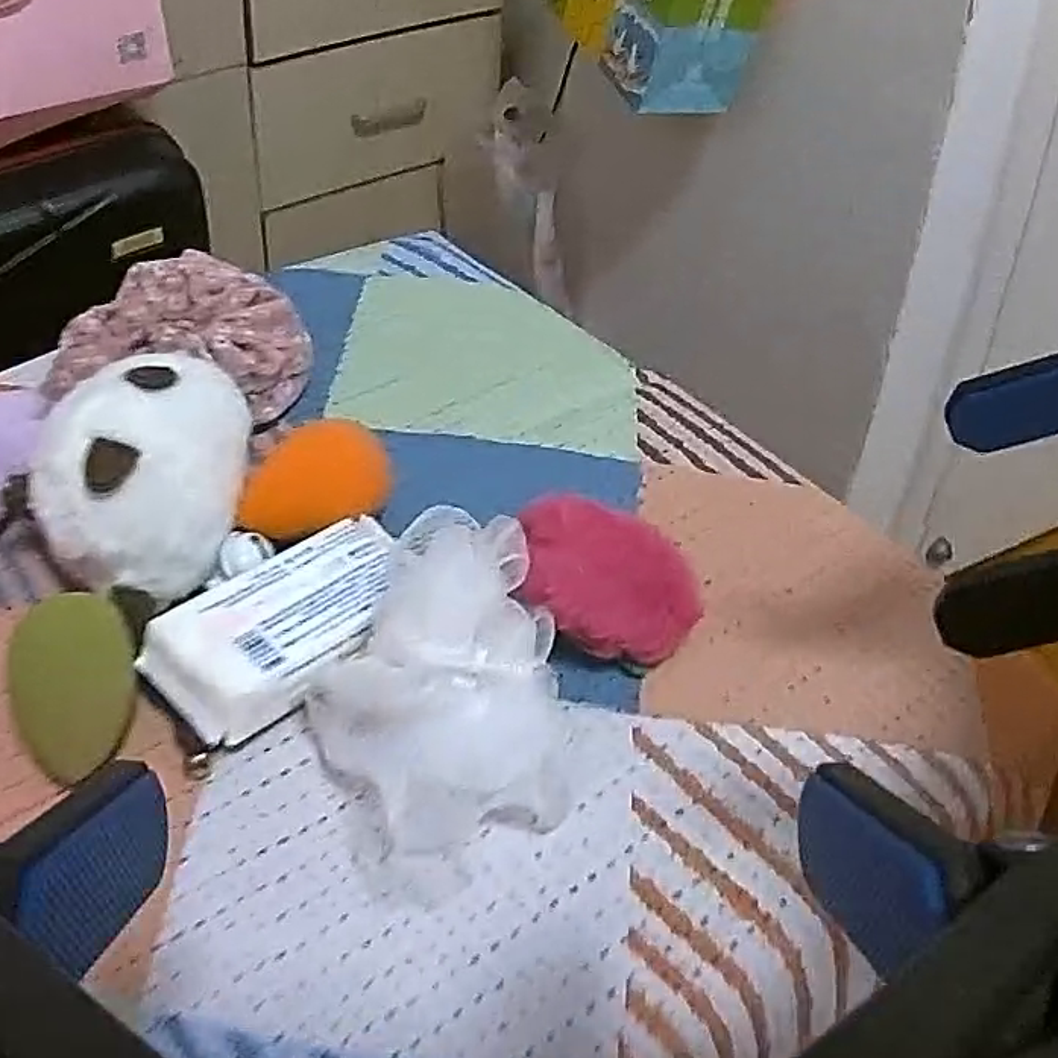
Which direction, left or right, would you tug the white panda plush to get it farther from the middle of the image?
left
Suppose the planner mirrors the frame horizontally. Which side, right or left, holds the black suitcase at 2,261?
right
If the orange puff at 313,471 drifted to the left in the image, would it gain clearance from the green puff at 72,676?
no
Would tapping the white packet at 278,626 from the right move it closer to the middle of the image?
no
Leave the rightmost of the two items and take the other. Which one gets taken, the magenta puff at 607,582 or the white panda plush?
the white panda plush
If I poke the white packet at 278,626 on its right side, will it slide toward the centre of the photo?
no
